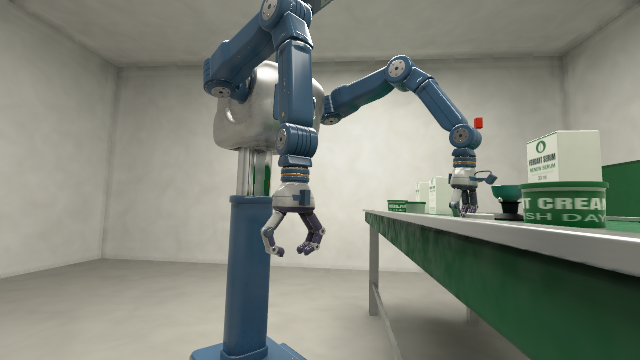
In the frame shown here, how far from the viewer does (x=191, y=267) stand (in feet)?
12.895

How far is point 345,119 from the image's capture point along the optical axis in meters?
4.257

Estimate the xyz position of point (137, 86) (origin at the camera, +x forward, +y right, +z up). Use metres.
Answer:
(4.635, -2.880, 1.475)

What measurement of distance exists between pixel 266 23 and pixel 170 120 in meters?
4.467

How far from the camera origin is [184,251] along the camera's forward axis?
14.135ft

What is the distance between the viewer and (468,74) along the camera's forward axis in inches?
163.14

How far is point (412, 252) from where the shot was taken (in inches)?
24.94

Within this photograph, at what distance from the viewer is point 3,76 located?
315.4 centimetres

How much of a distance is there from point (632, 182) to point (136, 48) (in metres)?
5.894

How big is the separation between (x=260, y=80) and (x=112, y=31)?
4.044m

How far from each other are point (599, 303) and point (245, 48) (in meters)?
0.792

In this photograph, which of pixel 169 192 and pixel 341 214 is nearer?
pixel 341 214

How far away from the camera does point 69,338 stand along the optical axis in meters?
1.817

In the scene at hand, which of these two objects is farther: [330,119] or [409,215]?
[330,119]

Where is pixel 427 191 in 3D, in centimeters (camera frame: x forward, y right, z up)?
(206.4, 75.5, -8.1)

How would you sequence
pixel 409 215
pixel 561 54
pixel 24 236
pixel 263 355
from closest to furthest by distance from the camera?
pixel 409 215, pixel 263 355, pixel 24 236, pixel 561 54

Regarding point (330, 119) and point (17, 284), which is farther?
point (17, 284)

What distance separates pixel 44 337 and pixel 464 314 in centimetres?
295.3

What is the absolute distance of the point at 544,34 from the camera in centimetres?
356.9

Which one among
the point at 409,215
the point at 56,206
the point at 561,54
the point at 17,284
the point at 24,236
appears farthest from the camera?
the point at 561,54

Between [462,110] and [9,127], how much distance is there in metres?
5.479

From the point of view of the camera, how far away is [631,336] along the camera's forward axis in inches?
5.62

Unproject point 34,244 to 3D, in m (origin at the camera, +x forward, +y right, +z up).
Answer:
(3.491, -3.393, -0.766)
